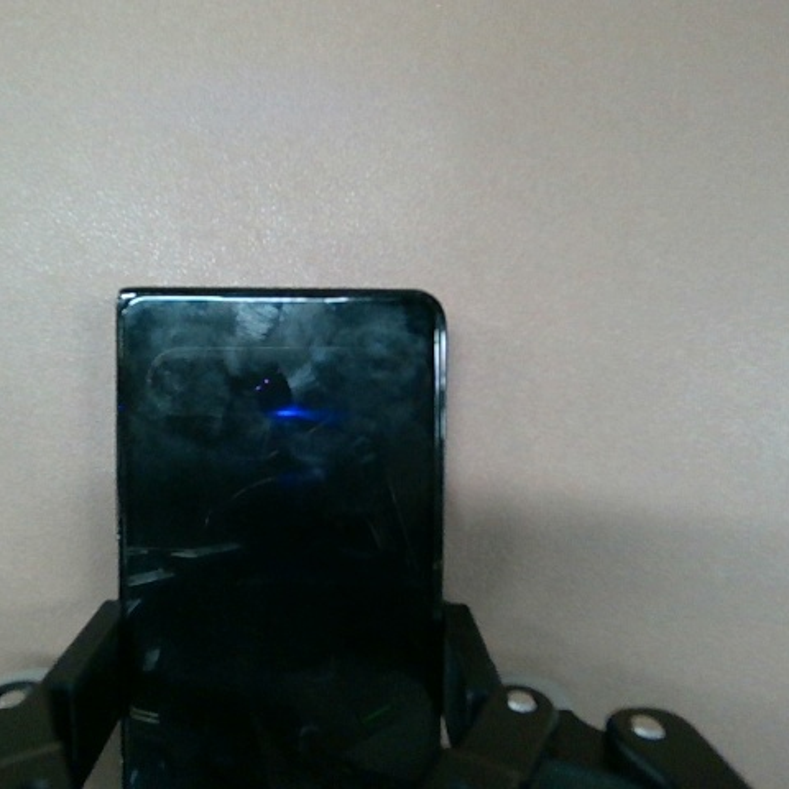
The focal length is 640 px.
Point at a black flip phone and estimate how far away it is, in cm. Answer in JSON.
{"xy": [283, 411], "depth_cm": 13.5}
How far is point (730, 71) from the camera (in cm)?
15.7
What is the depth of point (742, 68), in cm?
15.7
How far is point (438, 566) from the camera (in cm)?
13.9
